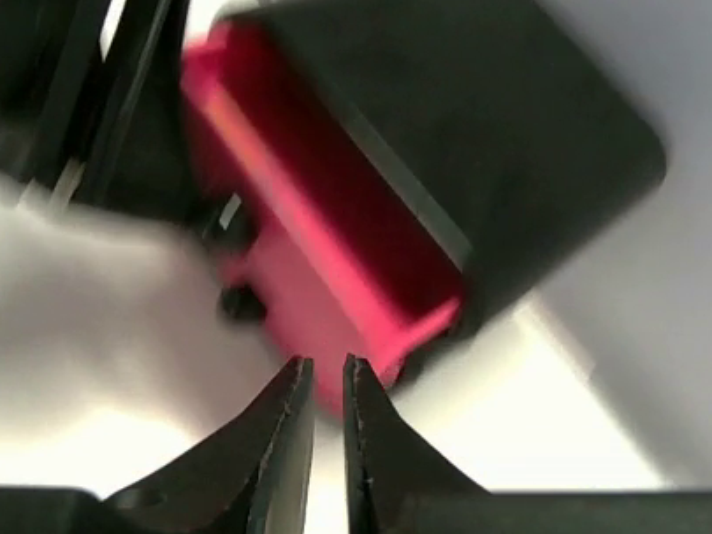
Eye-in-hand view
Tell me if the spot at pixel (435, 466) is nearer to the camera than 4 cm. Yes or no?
No.
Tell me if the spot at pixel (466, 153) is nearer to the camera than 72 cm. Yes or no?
Yes.
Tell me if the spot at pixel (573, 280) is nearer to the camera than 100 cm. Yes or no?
Yes.
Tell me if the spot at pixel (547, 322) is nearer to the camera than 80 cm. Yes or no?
Yes.
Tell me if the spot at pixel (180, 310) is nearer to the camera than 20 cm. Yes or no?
No.
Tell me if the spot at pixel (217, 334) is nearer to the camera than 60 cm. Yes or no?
Yes.
